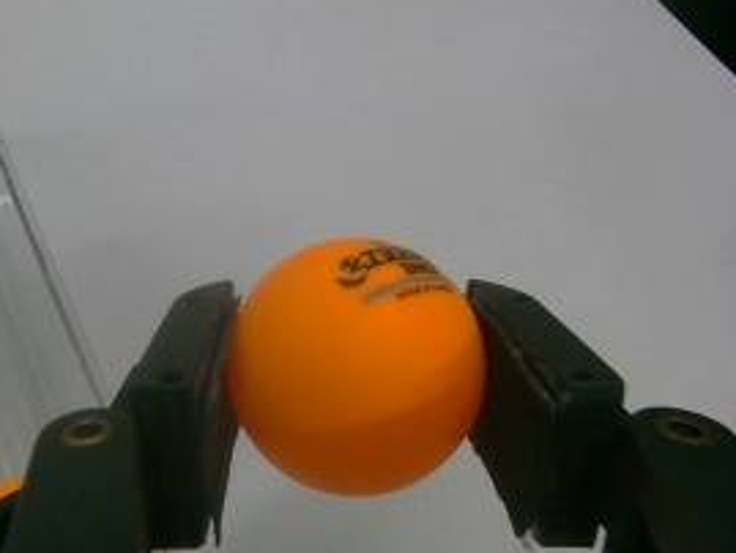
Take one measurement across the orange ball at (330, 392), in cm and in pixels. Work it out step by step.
True size ≈ 3.5 cm
Edge pixels: (267, 456), (445, 278)
Size in the image = √((445 - 267)² + (456 - 278)²) = 252 px
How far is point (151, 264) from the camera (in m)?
0.233
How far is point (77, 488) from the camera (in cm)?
6.0
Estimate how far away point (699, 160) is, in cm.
40.2
